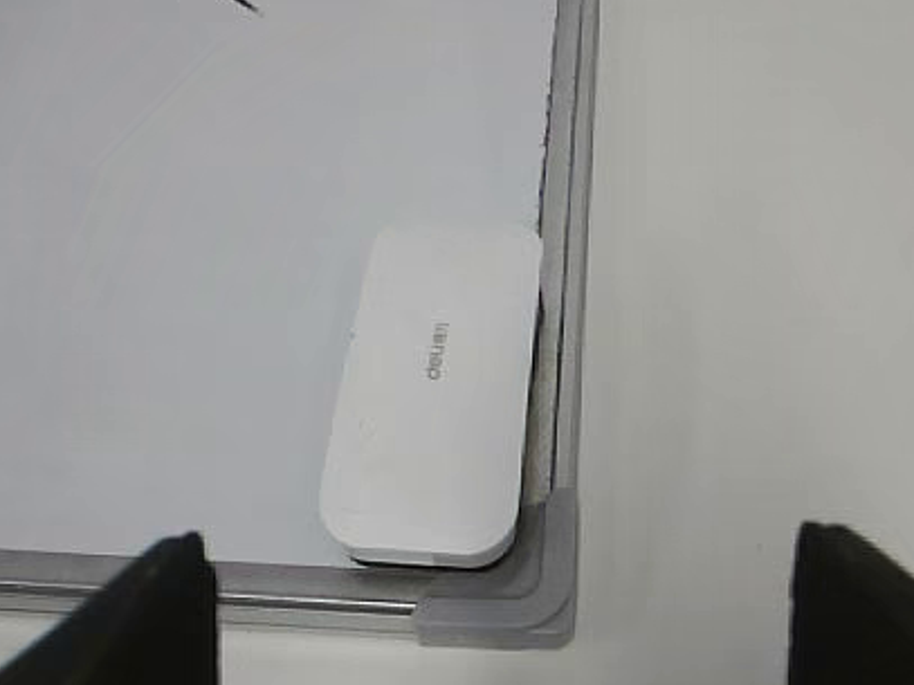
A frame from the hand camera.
the blackboard near column 562, row 216 distance along gripper axis (millimeters): 319
the eraser near column 430, row 391 depth estimate (millimeters): 365
the eraser near column 430, row 391 L-R distance from jaws (millimeters; positive means right): -18
